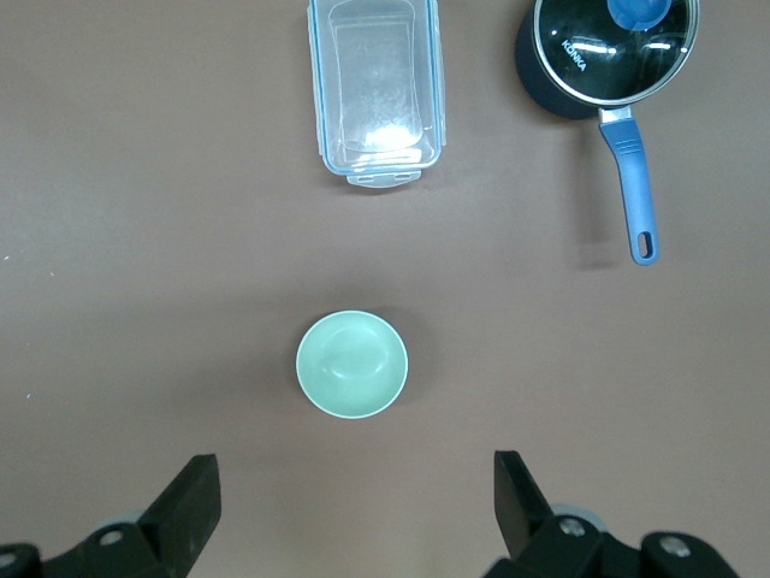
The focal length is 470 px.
**The green bowl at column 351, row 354 within 70 cm of the fingers' ends?
A. Yes
B. No**
A

